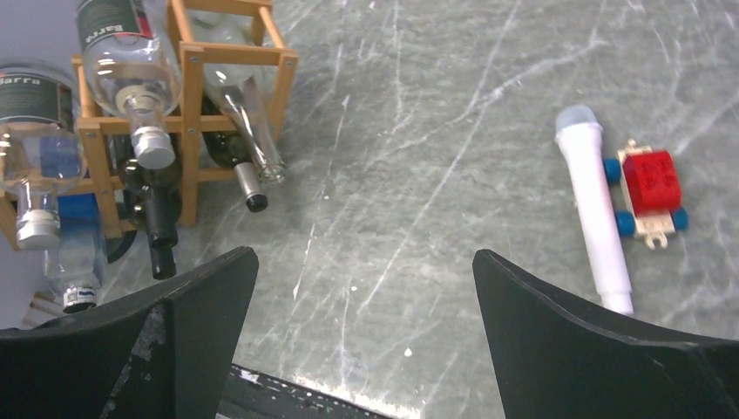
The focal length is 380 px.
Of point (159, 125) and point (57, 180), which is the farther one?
point (57, 180)

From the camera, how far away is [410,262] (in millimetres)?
488

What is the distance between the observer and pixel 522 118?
499 millimetres

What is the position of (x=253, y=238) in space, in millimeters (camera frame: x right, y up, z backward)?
(-190, -48, -583)

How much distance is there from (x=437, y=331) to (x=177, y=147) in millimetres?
407

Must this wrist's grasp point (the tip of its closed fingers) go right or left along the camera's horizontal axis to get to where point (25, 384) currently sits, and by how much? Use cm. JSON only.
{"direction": "left", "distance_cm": 4.6}

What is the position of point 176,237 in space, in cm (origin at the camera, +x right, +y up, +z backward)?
(-23.2, -3.5, -43.7)

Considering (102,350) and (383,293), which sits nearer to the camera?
(102,350)

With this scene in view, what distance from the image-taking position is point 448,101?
54.4 centimetres

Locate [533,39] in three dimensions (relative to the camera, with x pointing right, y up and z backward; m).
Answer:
(0.222, 0.237, -0.530)

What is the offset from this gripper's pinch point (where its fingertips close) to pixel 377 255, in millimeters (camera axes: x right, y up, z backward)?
(8, -44, -356)

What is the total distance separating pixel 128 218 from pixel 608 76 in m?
0.689

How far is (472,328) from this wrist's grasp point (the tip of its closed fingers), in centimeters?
33.3

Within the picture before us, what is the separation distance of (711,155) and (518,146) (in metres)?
0.202

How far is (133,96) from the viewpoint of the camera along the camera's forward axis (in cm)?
38.9

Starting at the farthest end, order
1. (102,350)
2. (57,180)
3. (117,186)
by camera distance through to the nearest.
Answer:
(117,186)
(57,180)
(102,350)

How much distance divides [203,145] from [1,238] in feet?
1.381

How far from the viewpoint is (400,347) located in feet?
1.500

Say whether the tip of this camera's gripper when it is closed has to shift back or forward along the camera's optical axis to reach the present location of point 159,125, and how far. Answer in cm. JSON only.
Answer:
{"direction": "forward", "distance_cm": 23.2}

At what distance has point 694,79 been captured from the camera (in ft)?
1.451

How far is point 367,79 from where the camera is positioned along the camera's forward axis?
608 millimetres

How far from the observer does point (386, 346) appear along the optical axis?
46.3 centimetres

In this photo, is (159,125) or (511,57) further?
(511,57)

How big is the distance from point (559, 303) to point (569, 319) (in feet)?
0.037

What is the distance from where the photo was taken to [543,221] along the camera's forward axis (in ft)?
1.472

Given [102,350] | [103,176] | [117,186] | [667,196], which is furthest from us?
[117,186]

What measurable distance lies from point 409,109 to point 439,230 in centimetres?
19.3
